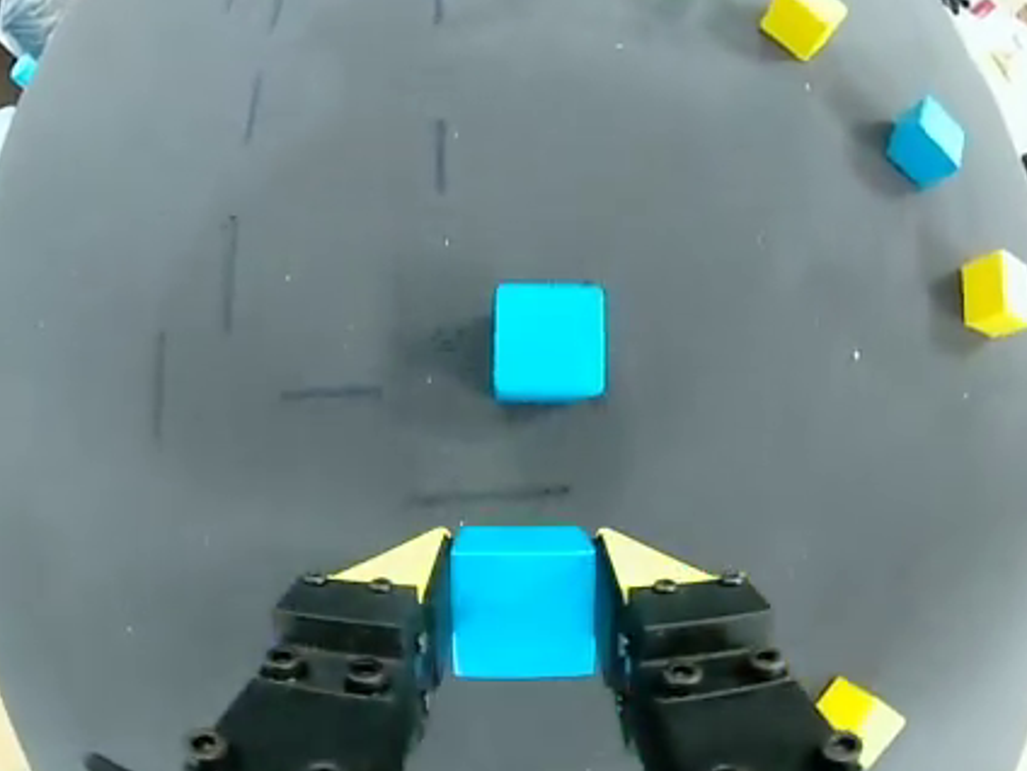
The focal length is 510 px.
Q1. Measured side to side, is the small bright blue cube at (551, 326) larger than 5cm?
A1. No.

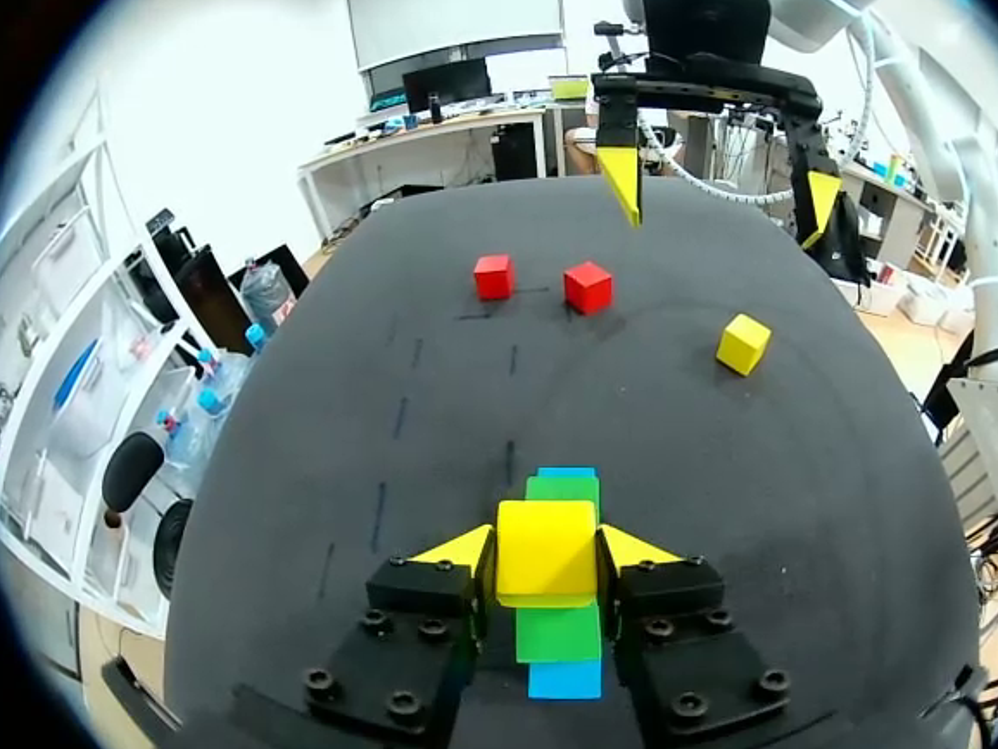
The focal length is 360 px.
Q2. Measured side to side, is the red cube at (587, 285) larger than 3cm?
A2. Yes.

